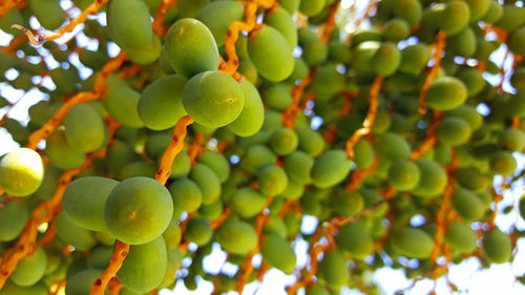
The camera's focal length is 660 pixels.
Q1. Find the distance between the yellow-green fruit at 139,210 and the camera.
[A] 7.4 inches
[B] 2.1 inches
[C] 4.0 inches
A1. A

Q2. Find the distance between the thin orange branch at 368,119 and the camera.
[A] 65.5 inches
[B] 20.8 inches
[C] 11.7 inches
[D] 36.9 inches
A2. C

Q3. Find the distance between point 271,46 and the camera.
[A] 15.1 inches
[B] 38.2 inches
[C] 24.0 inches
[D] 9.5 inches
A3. D

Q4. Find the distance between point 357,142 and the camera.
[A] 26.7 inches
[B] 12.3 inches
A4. B

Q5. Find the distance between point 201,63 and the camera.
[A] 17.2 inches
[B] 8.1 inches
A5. B

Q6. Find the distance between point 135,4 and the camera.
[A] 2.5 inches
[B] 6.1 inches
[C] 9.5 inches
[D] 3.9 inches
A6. C

